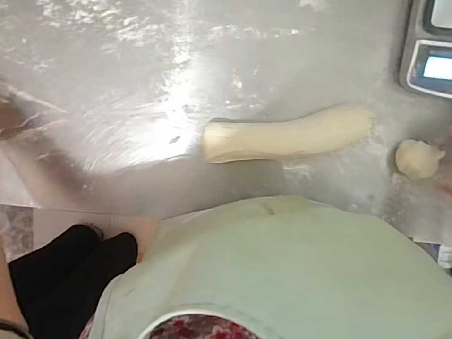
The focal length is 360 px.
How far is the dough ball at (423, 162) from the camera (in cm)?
45.6
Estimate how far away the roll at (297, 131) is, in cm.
45.8
